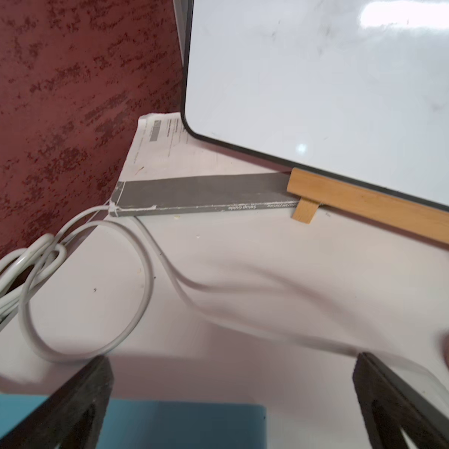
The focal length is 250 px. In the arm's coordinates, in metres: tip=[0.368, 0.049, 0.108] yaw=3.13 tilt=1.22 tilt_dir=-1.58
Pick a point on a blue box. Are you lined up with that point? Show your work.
Blue box: at (117, 424)
Going straight down, the gripper lands at: (233, 410)
Error right in the image ≈ -0.056 m
Error up in the image ≈ -0.012 m
Image right, in the arm's axes = (cos(yaw), sin(yaw)) = (cos(3.13), sin(3.13)) = (-1.000, 0.012)
Image up, in the arm's axes = (-sin(yaw), cos(yaw)) = (-0.012, -1.000)
Move = error right * image right + error up * image up = -0.056 * (-1.000, 0.012) + (-0.012) * (-0.012, -1.000) = (0.056, 0.011) m
New position = tip + move = (0.368, 0.049) + (0.056, 0.011) = (0.424, 0.060) m
Distance to move = sqrt(0.056^2 + 0.011^2) = 0.057 m
Lined up (within 0.02 m)? 0.057 >= 0.02, so no
